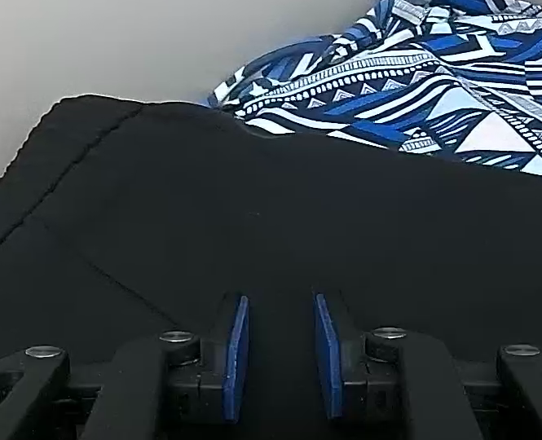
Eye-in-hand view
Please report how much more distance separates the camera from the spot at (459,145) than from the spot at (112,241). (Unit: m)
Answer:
0.051
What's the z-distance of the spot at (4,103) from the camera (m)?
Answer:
0.259
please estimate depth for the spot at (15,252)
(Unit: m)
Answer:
0.196
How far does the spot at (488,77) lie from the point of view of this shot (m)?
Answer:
0.307
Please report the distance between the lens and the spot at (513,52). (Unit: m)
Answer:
0.346
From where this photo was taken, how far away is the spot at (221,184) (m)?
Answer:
0.197
